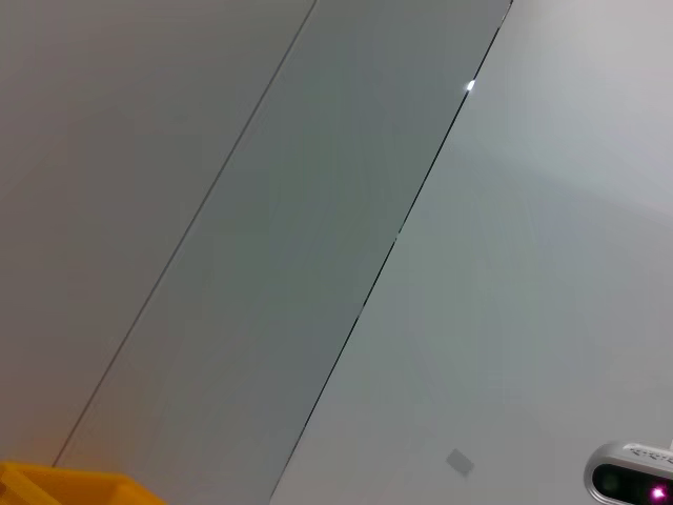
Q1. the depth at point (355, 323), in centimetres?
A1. 88.5

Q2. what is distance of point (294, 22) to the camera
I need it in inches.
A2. 21.6

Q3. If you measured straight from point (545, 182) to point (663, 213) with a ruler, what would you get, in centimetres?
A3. 14.9

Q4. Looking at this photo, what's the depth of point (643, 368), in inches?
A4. 30.0

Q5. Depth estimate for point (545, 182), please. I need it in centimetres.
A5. 88.3

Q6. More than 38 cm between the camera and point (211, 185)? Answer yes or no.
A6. yes

